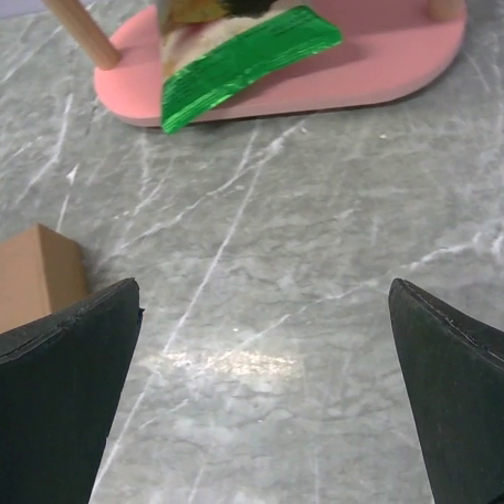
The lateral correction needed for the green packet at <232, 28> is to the left.
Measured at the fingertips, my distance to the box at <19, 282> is 11.8 in.
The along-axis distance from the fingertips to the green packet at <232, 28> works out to 11.4 in.
